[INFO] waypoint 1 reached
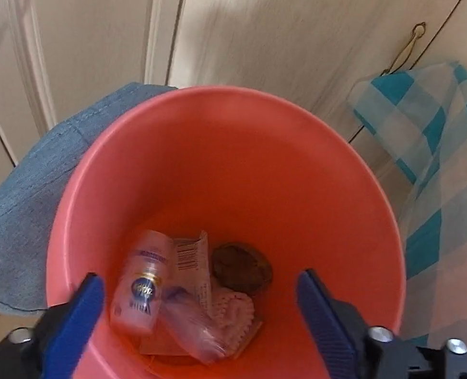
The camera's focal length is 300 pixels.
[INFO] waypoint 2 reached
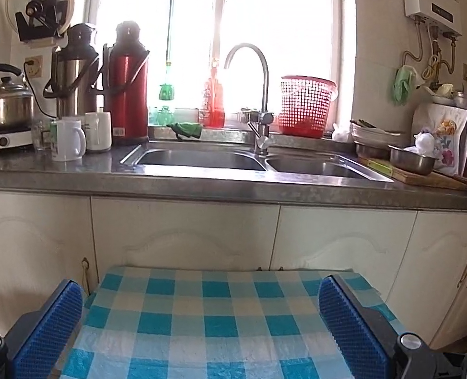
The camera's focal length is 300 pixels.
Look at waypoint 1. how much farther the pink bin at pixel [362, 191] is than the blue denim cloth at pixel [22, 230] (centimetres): 5.2
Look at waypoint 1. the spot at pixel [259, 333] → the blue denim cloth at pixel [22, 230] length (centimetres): 25.9
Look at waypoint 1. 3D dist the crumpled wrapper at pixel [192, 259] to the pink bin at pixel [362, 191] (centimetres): 19.5
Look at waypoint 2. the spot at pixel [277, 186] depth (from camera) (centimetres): 58.4
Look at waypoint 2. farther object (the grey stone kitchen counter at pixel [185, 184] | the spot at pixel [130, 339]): grey stone kitchen counter at pixel [185, 184]
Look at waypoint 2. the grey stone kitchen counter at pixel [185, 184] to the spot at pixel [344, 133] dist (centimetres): 83.3
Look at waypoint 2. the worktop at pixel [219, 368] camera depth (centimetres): 36.9
